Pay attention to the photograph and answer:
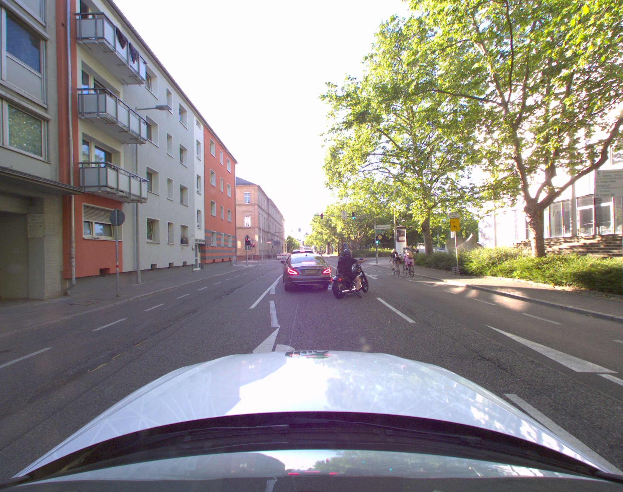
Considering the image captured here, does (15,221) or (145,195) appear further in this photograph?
(145,195)

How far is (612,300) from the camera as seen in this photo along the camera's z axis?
7.45 m

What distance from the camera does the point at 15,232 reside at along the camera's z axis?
8742 mm

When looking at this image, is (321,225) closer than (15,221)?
No

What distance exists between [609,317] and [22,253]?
1678cm

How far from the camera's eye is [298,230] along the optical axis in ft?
170

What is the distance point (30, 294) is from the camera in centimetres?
861

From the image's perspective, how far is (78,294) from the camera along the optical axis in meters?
9.65

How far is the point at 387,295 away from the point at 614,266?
672 centimetres

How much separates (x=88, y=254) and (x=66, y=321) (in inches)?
191

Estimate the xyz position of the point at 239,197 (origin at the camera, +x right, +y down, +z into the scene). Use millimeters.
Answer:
(-13311, -8678, 48482)

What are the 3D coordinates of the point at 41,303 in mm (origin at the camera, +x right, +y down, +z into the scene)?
(-8635, 1797, 8198)

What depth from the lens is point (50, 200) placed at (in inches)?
348

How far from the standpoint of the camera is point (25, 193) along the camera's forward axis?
26.2ft

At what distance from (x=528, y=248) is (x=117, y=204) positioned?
19.4 m

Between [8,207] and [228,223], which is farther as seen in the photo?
[228,223]

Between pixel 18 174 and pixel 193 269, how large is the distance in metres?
13.5

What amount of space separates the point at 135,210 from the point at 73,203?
12.1ft

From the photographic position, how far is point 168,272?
53.7ft

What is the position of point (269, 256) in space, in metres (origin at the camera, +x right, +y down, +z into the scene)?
(-9.67, 2.47, 60.60)

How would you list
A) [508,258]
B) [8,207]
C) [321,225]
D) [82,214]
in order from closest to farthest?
[8,207] < [82,214] < [508,258] < [321,225]

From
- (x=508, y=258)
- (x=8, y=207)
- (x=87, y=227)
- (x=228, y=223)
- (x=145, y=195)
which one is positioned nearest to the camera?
(x=8, y=207)

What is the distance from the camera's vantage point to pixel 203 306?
7878 mm
